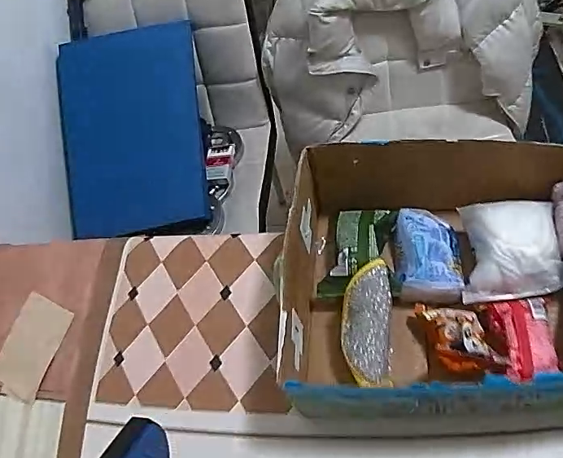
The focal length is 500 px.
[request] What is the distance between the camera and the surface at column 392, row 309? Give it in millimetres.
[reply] 494
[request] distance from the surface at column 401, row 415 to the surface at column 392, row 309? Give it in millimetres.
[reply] 116
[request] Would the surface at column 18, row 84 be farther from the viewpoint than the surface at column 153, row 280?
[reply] Yes.
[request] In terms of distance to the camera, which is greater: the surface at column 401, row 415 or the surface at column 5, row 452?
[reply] surface at column 5, row 452
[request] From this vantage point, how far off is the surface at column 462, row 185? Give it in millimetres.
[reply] 517
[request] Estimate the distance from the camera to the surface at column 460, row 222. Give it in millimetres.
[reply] 539
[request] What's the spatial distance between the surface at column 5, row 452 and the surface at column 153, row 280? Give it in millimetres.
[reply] 280
